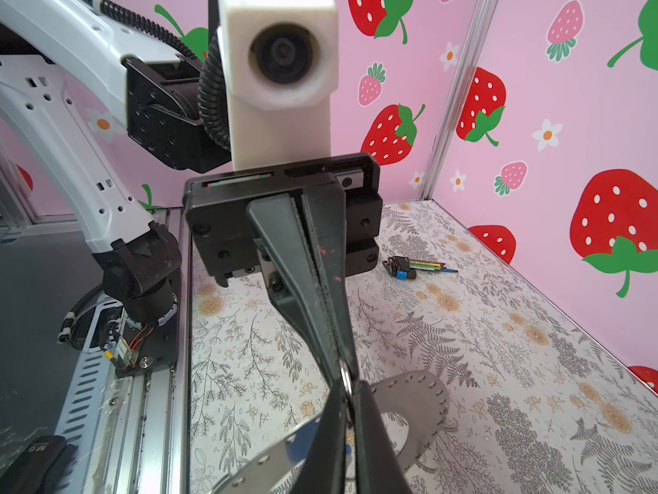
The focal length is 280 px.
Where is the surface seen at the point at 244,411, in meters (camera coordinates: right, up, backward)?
(-0.108, -0.201, -0.377)

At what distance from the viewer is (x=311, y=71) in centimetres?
9.8

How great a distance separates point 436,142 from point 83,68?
0.832 m

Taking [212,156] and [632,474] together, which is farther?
[632,474]

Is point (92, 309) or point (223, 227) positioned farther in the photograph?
point (92, 309)

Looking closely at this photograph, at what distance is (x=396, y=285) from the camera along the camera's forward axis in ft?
1.895

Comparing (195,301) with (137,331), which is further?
(195,301)

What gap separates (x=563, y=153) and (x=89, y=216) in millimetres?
824

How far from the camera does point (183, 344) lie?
44.1cm

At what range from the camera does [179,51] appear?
25.5 centimetres

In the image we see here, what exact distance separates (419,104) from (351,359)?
82.2cm

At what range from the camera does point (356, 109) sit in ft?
2.329

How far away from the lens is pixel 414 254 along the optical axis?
666 millimetres

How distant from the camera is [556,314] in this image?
0.556 m

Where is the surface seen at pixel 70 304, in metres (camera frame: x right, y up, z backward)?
(-0.406, -0.085, -0.476)

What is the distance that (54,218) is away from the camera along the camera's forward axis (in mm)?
633

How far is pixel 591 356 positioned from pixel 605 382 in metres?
0.048

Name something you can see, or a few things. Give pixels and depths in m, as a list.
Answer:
- table [494, 342]: 0.490 m
